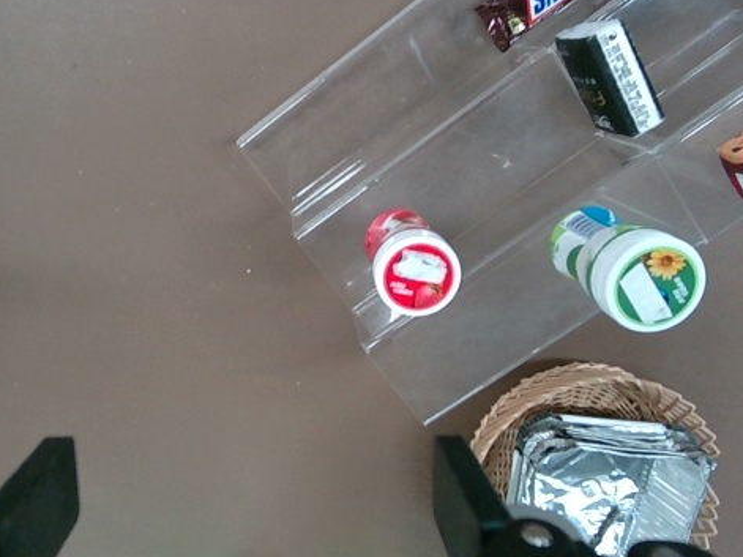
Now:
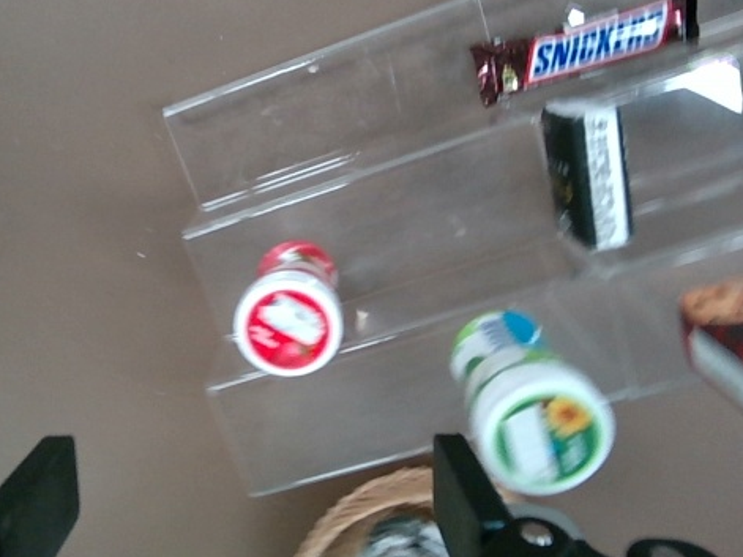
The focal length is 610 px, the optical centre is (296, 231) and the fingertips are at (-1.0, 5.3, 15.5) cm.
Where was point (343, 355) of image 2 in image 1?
[465, 284]
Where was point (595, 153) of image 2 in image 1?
[613, 59]
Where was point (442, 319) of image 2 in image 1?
[529, 233]
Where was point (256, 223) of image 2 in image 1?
[351, 207]
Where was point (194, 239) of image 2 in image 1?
[305, 236]
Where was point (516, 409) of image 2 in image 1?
[626, 270]
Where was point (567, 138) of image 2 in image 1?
[586, 55]
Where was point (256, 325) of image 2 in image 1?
[393, 281]
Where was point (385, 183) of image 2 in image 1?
[446, 141]
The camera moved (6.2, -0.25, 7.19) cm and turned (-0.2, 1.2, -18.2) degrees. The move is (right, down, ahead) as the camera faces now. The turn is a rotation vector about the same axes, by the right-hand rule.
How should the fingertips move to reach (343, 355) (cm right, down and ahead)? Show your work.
In image 1: (465, 284)
Lens distortion: small
With the camera's turn undone = (465, 284) rotated by (0.2, -1.2, 18.2) degrees = (427, 329)
Shift in x = 427 - 343 = 84 px
Pixels from centre = 427 - 296 = 131 px
Depth = (focal length · move right - pixels from centre · move ahead) / shift = (610 · 6.2 - 131 · 7.19) / 84 = (3782 - 941.89) / 84 = 2840.11 / 84 = 33.8 cm
Right of the camera = (x - centre x) · depth / focal length = (343 - 296) · 33.8 / 610 = 2.6 cm
Down from the camera = (y - centre y) · depth / focal length = (355 - 231) · 33.8 / 610 = 6.9 cm
Offset = (right, down, depth) - fingertips = (2.6, 6.9, 33.8) - (-1.0, 5.3, 15.5) = (3.6, 1.6, 18.3) cm
Between the fingers? no
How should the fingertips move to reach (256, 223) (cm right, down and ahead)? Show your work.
In image 1: (351, 207)
Lens distortion: small
With the camera's turn undone = (351, 207) rotated by (0.2, -1.2, 18.2) degrees = (343, 221)
Shift in x = 343 - 256 = 87 px
Pixels from centre = 343 - 296 = 47 px
Depth = (focal length · move right - pixels from centre · move ahead) / shift = (610 · 6.2 - 47 · 7.19) / 87 = (3782 - 337.93) / 87 = 3444.07 / 87 = 39.6 cm
Right of the camera = (x - centre x) · depth / focal length = (256 - 296) · 39.6 / 610 = -2.6 cm
Down from the camera = (y - centre y) · depth / focal length = (223 - 231) · 39.6 / 610 = -0.5 cm
Offset = (right, down, depth) - fingertips = (-2.6, -0.5, 39.6) - (-1.0, 5.3, 15.5) = (-1.6, -5.8, 24.1) cm
Between the fingers? no
